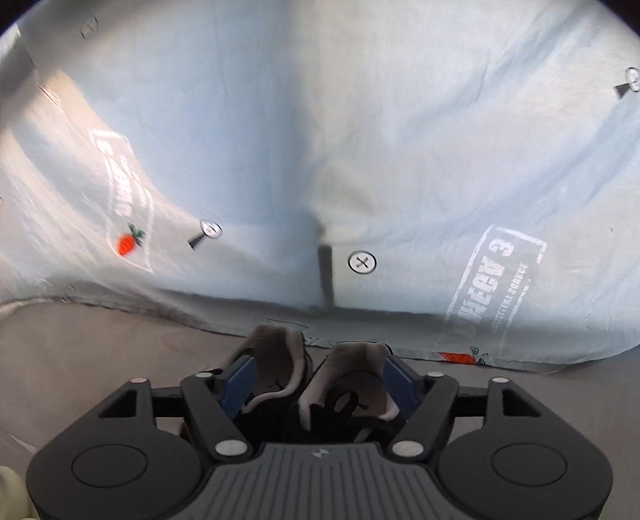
Report the depth value at the spot at pixel (333, 183). Report lengths in cm. Format: JSON
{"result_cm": 26.0}
Compute the norm of the vector from the spot at pixel (538, 387) to the spot at pixel (100, 201). Report lengths in cm. Format: JSON
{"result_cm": 62.2}
How far apart, point to point, are the spot at pixel (333, 183) and the spot at pixel (121, 378) in cm? Format: JSON
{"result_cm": 34.6}
Does the spot at pixel (527, 235) appear deeper in the image than the spot at pixel (121, 378)? Format: JSON
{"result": false}
Under 20 centimetres from the camera, the spot at pixel (100, 201)? Format: JSON
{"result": false}
What's the depth to the spot at pixel (538, 387) in cm? Format: JSON
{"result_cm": 25.6}
I'd like the distance from the camera to the spot at pixel (107, 195). Report lengths in cm. Format: JSON
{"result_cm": 33.3}
